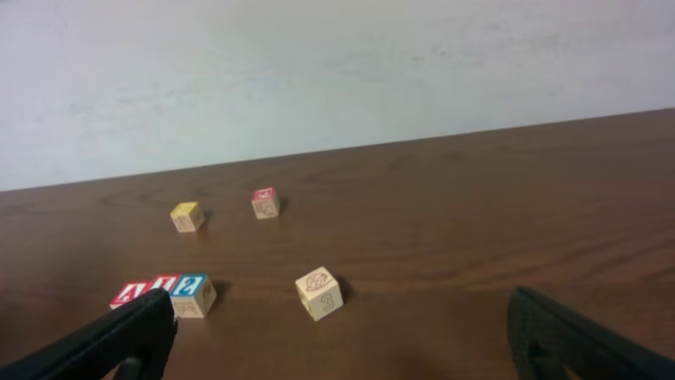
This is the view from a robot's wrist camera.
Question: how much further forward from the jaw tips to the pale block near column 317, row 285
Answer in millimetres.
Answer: 168 millimetres

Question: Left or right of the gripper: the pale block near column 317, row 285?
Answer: left

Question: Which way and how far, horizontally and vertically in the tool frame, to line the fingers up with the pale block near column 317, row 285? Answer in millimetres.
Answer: left: 16 millimetres; down: 132 millimetres

